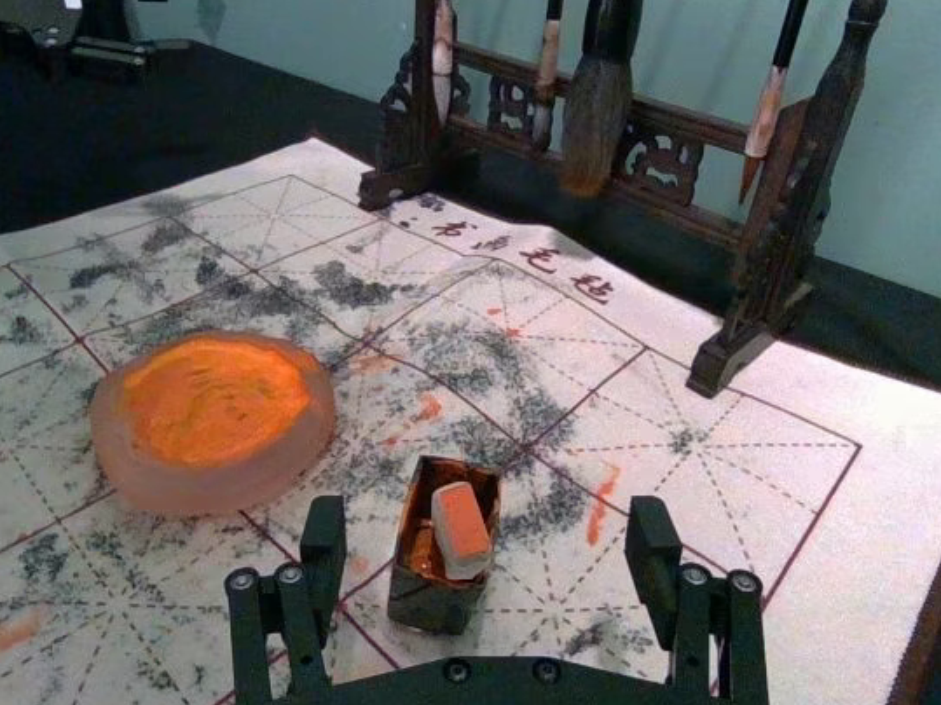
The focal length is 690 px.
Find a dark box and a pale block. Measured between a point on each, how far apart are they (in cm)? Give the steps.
Dark box: pixel (432, 601), depth ≈ 19.6 cm
Pale block: pixel (472, 548), depth ≈ 17.2 cm
Gap across the image ≈ 2.6 cm
Depth gap = 19.6 - 17.2 = 2.4 cm
Straight-line distance = sqrt(gap across the image^2 + depth gap^2) = sqrt(2.6^2 + 2.4^2) = 3.5 cm
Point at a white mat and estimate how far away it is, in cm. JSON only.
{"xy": [915, 403], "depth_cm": 30.1}
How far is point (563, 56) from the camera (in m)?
0.495
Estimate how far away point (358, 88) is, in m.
0.661
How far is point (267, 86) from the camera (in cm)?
68.7
